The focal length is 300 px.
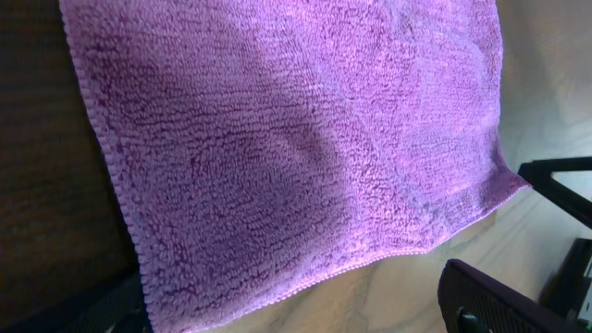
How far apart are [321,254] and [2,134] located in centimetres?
10.7

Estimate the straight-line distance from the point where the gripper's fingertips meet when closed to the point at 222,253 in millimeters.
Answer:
24

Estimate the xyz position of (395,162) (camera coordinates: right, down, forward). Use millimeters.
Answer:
(53, -3, 165)

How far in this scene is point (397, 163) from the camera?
0.166m

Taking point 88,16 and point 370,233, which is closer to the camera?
point 88,16

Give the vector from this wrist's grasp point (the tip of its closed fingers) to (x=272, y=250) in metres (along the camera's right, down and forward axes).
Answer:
(-0.008, -0.004, 0.012)

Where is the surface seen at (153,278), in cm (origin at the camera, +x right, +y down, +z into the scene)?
(-4.2, 3.2, 8.6)

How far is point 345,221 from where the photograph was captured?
13.3 centimetres

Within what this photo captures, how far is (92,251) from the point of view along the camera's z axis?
8.7 centimetres

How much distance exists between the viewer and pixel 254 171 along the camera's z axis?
0.110m

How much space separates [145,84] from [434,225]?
16.5 cm

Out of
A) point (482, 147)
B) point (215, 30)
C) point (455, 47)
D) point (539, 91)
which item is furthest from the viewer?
point (539, 91)

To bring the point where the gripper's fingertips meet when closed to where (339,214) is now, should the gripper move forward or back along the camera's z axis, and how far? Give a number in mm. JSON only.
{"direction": "forward", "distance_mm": 36}

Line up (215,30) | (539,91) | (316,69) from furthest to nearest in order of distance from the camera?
(539,91) → (316,69) → (215,30)

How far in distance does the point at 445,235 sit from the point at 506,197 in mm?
88

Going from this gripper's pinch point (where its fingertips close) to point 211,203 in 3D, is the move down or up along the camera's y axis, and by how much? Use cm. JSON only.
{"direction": "up", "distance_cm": 2.2}

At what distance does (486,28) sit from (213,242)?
0.865ft

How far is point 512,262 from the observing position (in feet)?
0.952

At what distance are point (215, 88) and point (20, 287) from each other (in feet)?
0.254

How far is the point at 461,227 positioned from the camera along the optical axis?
19.9 centimetres

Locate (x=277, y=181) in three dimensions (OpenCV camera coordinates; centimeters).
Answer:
(-0.8, 0.6, 11.5)

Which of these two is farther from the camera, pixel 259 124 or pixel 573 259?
pixel 573 259

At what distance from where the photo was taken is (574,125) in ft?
1.467

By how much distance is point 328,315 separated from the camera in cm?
14.4

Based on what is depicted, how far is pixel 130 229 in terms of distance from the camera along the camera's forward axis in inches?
3.35

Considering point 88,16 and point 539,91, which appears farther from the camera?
point 539,91

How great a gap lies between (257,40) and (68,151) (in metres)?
0.072
